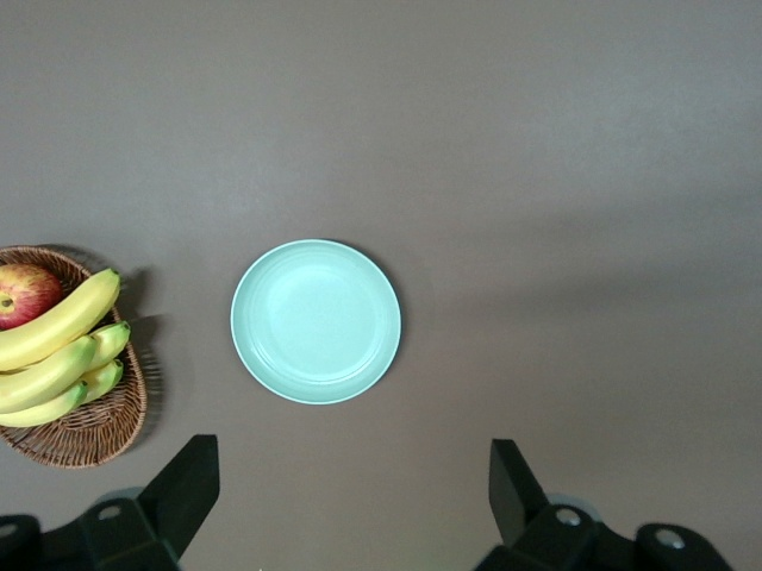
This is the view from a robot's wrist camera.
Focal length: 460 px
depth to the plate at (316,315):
22 inches.
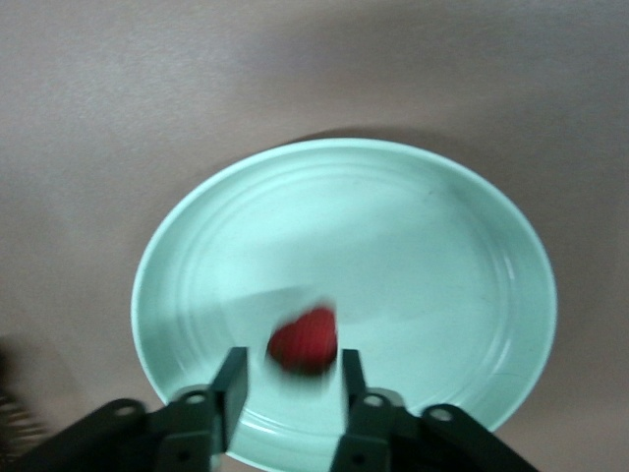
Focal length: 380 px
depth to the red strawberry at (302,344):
6 inches.
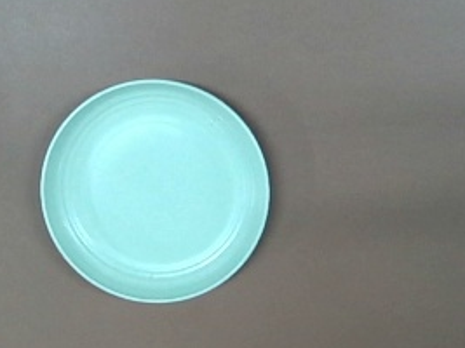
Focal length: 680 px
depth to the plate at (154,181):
24 inches.
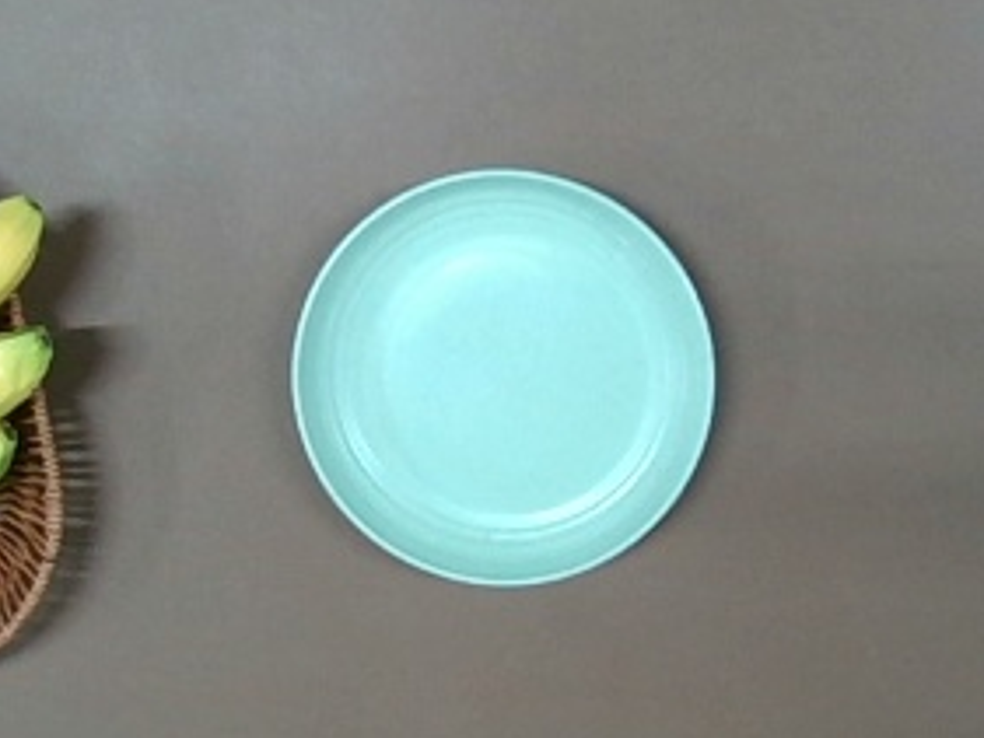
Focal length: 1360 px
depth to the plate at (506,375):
26 inches.
